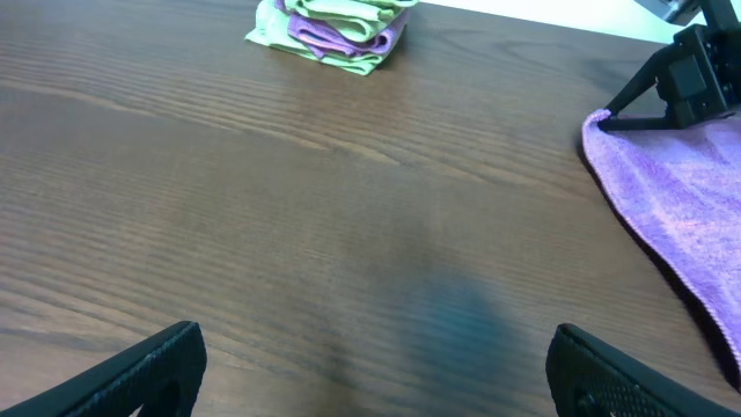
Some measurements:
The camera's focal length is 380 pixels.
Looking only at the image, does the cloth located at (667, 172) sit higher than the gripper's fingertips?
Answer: yes
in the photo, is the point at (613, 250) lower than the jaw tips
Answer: no
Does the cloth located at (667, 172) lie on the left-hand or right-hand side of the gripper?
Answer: right
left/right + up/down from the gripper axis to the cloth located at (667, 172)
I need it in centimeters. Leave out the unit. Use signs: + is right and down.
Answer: (26.4, 4.5)
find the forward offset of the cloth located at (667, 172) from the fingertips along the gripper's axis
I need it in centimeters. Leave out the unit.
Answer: 24.5
